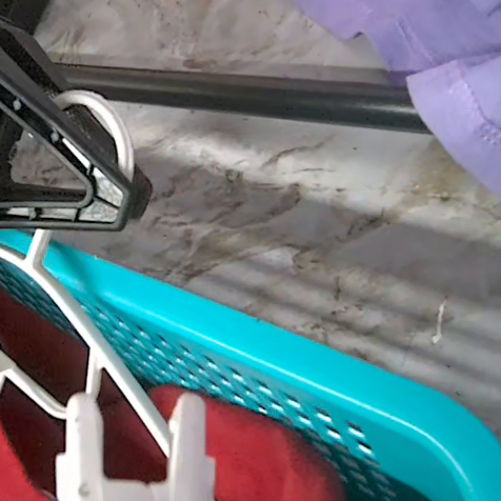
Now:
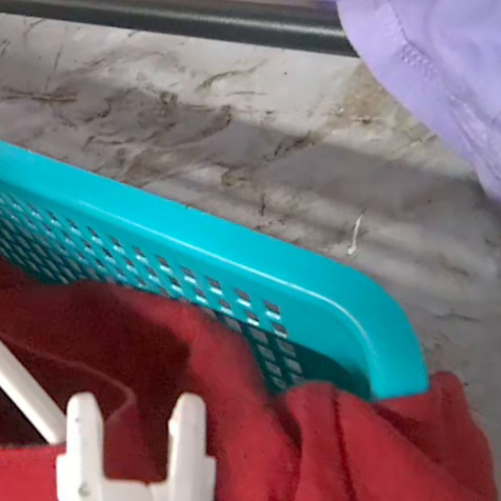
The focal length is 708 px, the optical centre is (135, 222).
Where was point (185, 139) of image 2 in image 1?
[253, 219]
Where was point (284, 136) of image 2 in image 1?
[357, 215]
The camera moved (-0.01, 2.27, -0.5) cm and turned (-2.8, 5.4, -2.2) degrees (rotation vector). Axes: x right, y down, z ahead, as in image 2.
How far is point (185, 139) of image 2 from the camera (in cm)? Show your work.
Same point in image 1: (253, 219)
Lens distortion: small, but non-square pixels can throw off triangulation
Estimated depth: about 36.6 cm
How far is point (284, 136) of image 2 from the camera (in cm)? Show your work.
Same point in image 1: (357, 215)
Lens distortion: small, but non-square pixels can throw off triangulation
Estimated depth: about 34.1 cm
